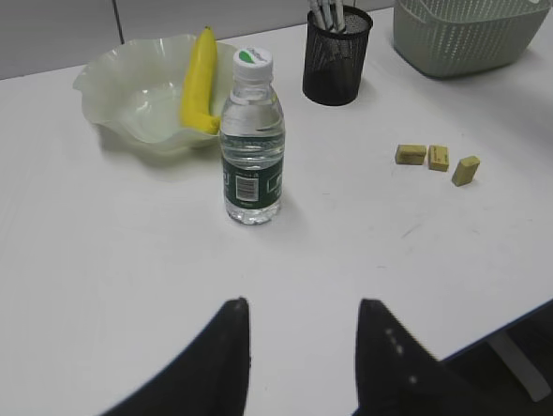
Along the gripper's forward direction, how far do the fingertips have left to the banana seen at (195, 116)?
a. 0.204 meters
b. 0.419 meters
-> b. 0.419 meters
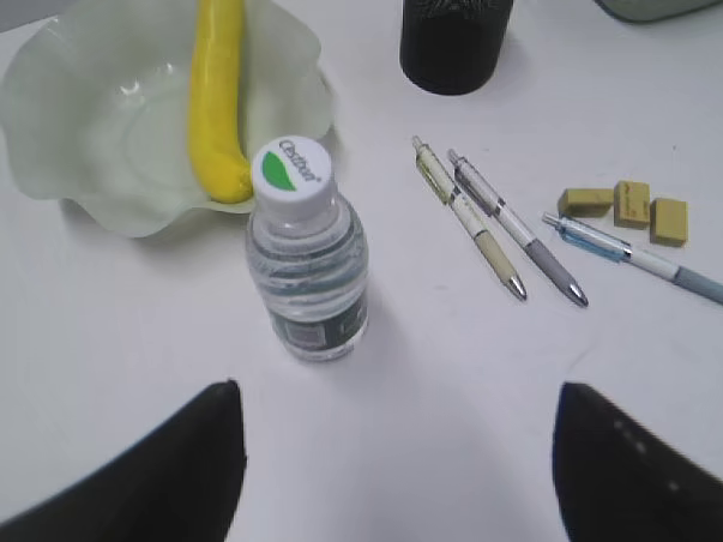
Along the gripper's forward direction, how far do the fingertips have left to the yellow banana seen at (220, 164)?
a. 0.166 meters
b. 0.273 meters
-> b. 0.273 meters
